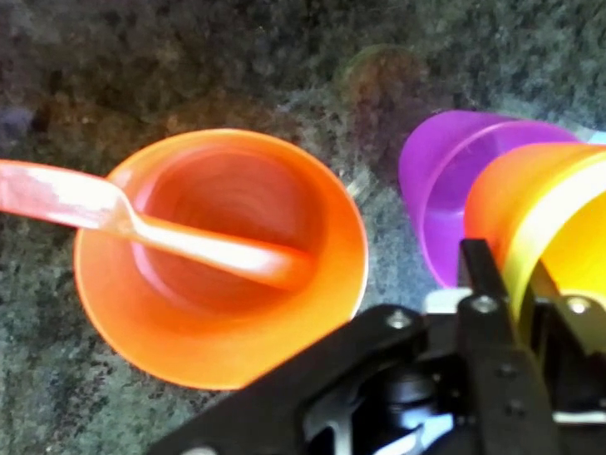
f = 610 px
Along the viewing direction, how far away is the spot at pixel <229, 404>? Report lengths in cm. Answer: around 9.9 centimetres
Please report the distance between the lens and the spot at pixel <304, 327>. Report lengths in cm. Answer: around 29.7 centimetres
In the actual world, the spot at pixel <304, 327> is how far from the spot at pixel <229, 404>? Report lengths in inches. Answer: around 7.8 inches
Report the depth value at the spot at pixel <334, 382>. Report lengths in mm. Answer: around 102 millimetres
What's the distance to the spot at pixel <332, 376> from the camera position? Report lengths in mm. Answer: around 103 millimetres
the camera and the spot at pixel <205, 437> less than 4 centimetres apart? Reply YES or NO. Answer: NO
